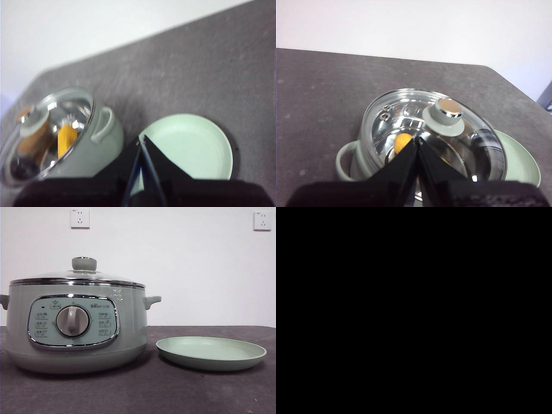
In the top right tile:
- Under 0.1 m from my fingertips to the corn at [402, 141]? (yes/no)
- No
